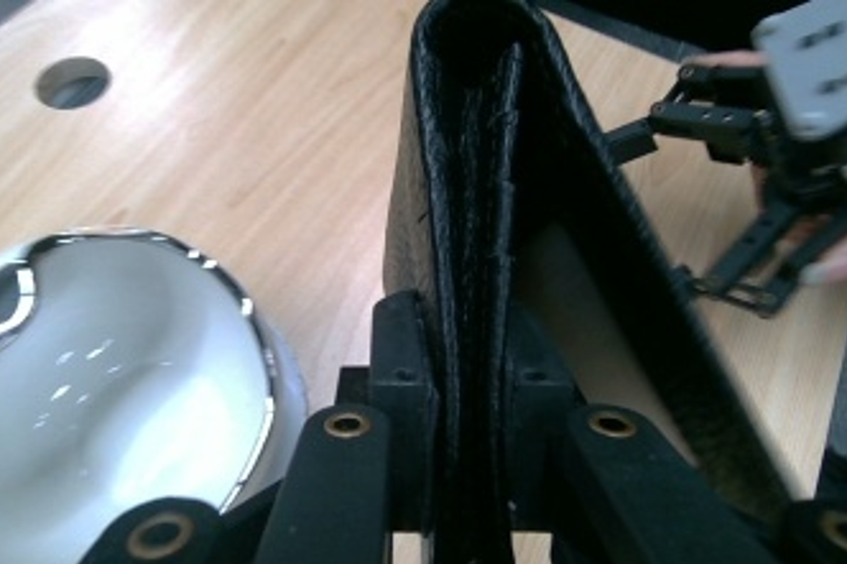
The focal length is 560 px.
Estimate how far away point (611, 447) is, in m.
0.067
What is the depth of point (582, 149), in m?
0.093
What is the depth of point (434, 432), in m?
0.081
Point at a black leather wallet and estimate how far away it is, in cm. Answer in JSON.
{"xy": [580, 259], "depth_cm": 10.9}
